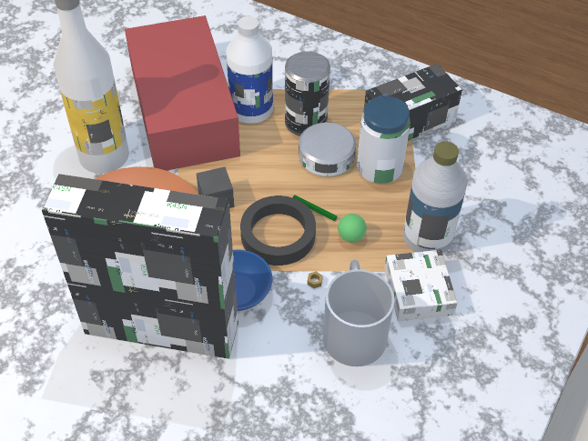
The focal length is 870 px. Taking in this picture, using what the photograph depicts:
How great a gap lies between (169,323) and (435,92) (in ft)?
1.777

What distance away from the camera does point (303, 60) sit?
1266 millimetres

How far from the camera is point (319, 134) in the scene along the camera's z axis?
50.98 inches

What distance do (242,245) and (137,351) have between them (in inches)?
8.30

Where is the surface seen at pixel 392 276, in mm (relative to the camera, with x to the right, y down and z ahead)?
(130, 74, 1143)

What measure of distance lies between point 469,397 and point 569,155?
1.473 ft

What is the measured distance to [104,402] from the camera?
1062 millimetres

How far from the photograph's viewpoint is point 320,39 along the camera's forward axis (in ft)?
4.855

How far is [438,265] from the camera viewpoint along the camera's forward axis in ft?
3.788

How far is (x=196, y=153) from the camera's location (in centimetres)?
128.1

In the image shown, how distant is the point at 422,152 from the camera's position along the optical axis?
1.322 metres

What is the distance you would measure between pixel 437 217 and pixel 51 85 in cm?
67.7

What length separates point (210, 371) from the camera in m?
1.090

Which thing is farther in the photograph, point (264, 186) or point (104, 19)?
point (104, 19)

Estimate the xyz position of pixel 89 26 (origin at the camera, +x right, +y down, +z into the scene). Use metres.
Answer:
(-0.354, -0.336, 1.496)

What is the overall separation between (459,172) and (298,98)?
0.947ft

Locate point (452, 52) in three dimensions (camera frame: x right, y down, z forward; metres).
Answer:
(0.463, -0.491, 2.539)

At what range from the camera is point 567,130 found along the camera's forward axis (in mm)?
1353

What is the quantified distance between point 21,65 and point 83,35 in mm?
363
